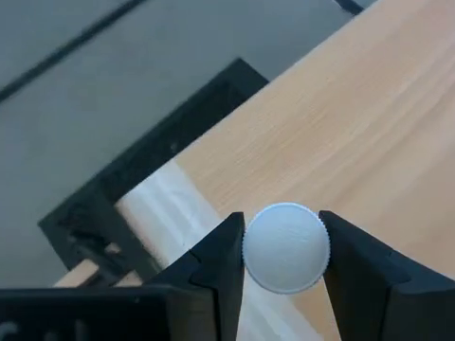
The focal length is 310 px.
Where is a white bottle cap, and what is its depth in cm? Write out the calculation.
Pixel: (284, 242)
Edges: (286, 203), (286, 293)
Apparent span = 293 - 203 = 90 px
Actual span: about 2.6 cm
Depth = focal length * actual span / apparent span = 310 * 2.6 / 90 = 9.0 cm
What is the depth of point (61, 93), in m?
1.44
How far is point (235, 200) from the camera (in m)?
0.20
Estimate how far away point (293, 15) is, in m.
1.47
